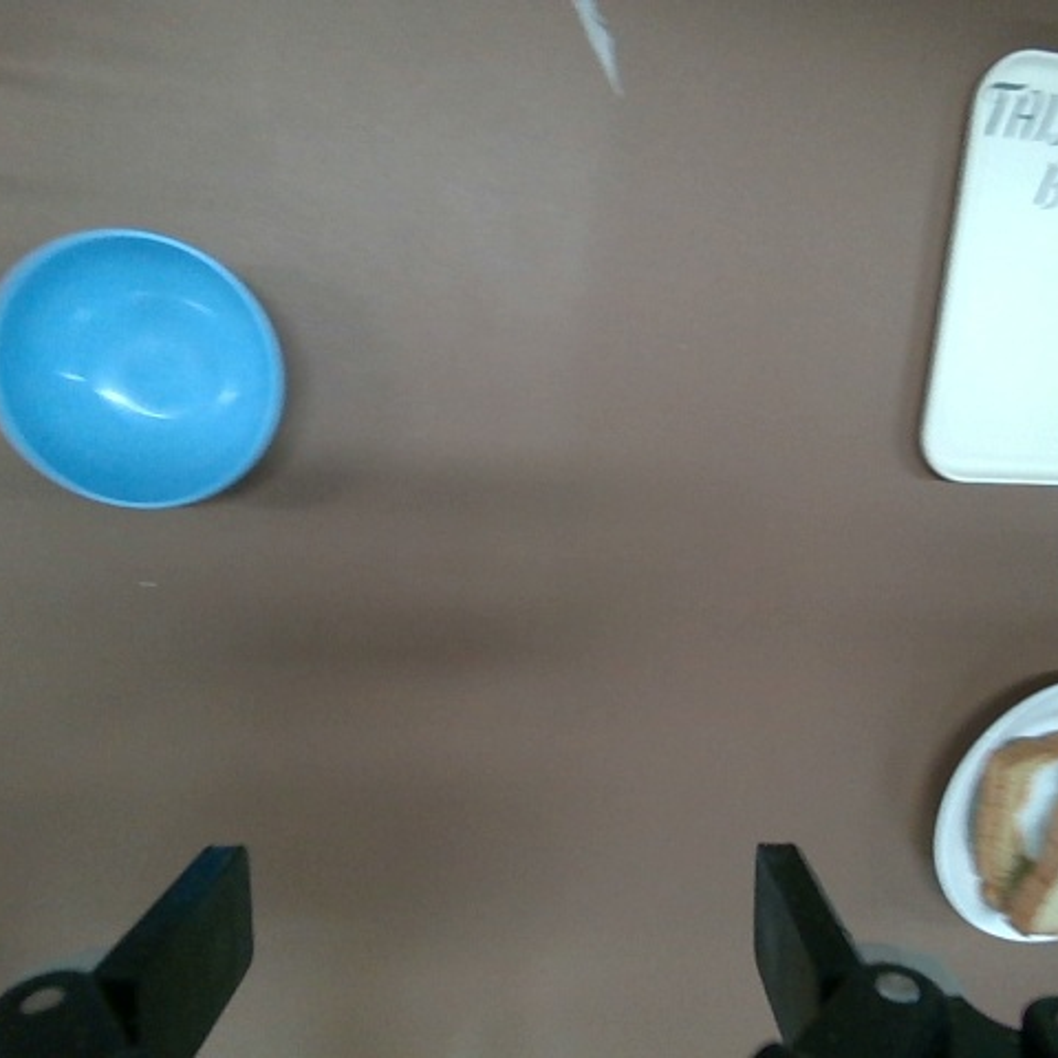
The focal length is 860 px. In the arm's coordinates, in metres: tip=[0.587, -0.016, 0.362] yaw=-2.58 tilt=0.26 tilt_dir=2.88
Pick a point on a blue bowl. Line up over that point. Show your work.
Blue bowl: at (128, 353)
Where the gripper would land: (431, 480)
Error right in the image ≈ -0.153 m
Error up in the image ≈ 0.081 m
Image right, in the arm's axes = (cos(yaw), sin(yaw)) = (cos(-2.58), sin(-2.58)) = (-0.846, -0.533)
Image up, in the arm's axes = (-sin(yaw), cos(yaw)) = (0.533, -0.846)
Move = error right · image right + error up · image up = -0.153 · (-0.846, -0.533) + 0.081 · (0.533, -0.846) = (0.173, 0.013) m
New position = tip + move = (0.587, -0.016) + (0.173, 0.013) = (0.760, -0.003) m
Distance to move = √(0.173² + 0.013²) = 0.173 m
Lined up before moving (within 0.02 m)? 0.173 ≥ 0.02, so no
